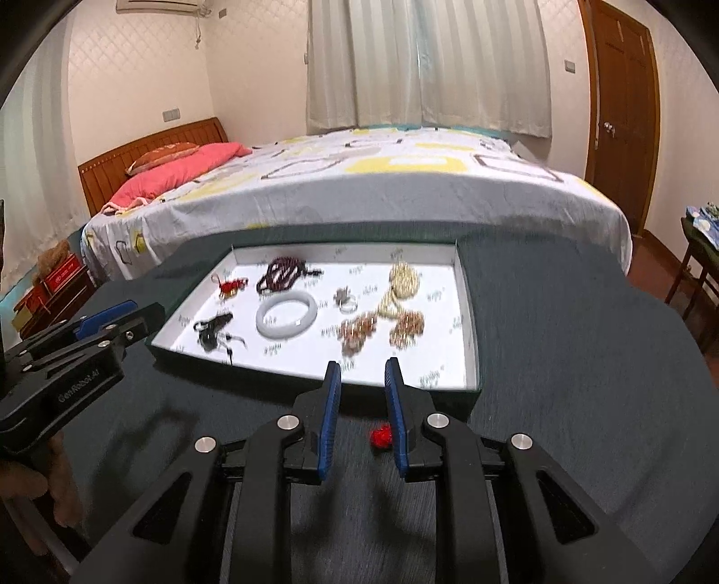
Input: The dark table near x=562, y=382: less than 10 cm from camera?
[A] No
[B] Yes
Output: A
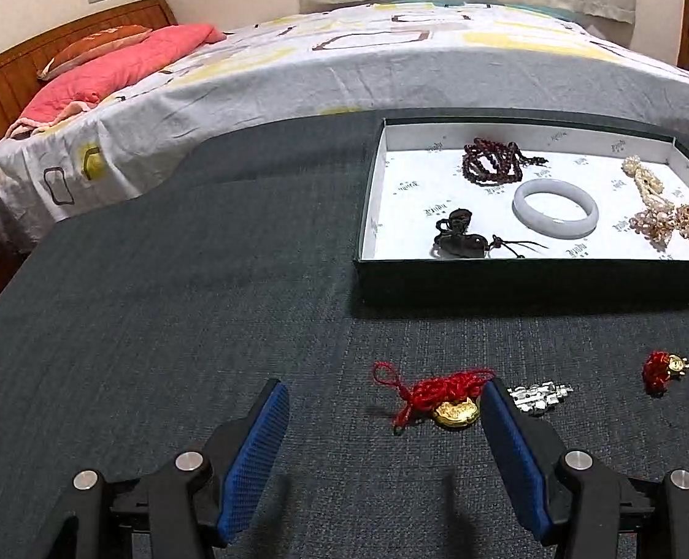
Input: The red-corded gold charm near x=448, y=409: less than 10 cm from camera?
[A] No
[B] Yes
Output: A
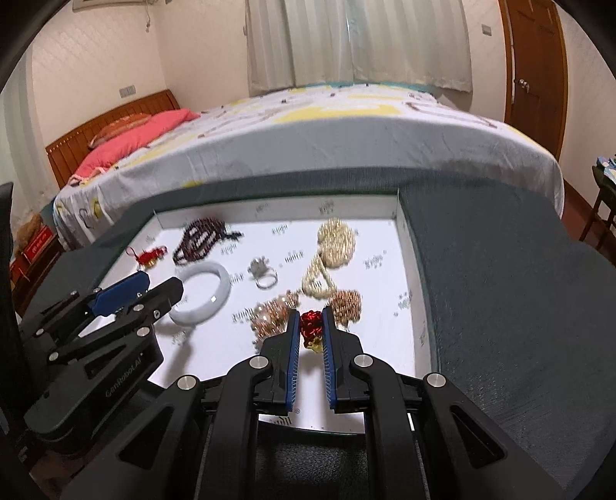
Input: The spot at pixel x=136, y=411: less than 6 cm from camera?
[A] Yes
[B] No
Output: B
